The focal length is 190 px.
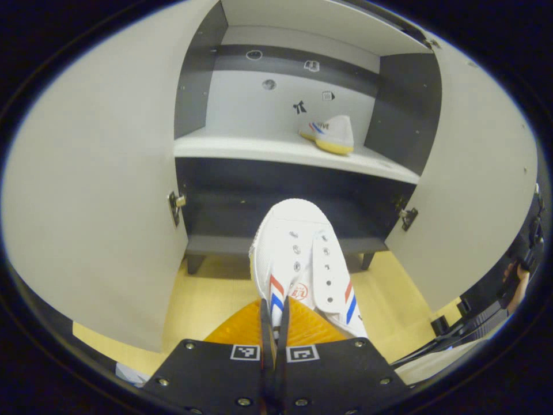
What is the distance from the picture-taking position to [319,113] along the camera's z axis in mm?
383

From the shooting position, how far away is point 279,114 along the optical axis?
0.38 metres

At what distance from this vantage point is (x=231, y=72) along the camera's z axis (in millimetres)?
296

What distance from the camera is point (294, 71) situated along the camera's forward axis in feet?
1.01
